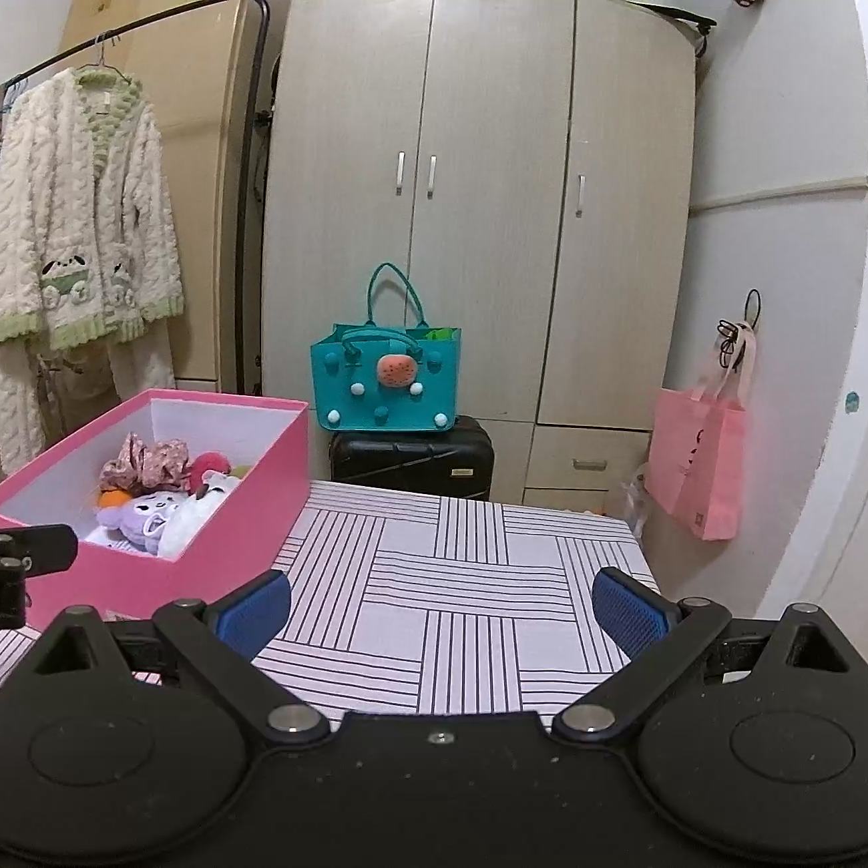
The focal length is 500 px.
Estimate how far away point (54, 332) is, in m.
0.78
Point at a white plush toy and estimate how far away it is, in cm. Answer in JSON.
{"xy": [204, 495], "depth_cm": 35.6}
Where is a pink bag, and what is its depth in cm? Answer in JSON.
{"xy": [698, 441], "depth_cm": 95.7}
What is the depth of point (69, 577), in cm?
25.5
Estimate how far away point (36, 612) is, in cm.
27.8
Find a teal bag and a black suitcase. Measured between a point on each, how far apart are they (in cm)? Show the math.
Teal bag: pixel (378, 378), depth ≈ 98.4 cm
Black suitcase: pixel (453, 462), depth ≈ 107.0 cm
Offset across the image ≈ 22.5 cm
Depth offset = 107.0 - 98.4 = 8.6 cm
Distance = √(offset across the image² + depth offset²) = √(22.5² + 8.6²) = 24.1 cm
